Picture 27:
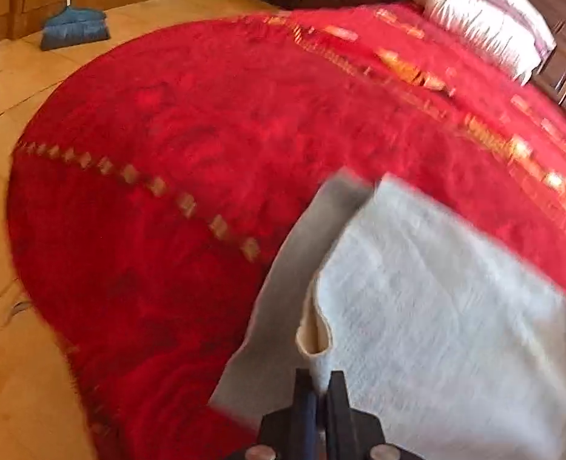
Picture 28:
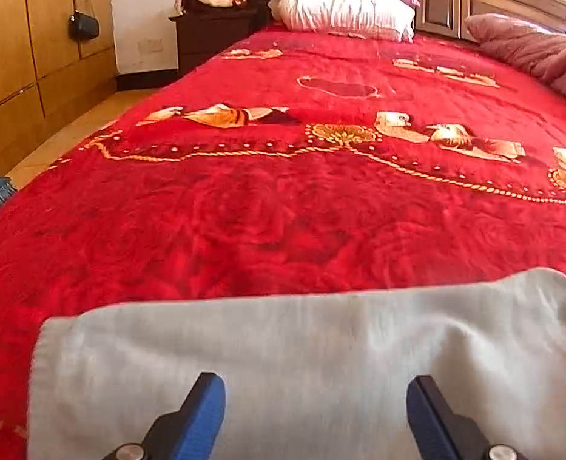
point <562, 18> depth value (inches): 59.3
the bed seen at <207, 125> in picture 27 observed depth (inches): 8.0
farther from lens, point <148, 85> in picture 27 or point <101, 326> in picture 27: point <148, 85> in picture 27
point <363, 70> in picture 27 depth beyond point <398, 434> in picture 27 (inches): 9.8
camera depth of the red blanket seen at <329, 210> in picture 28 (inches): 10.6
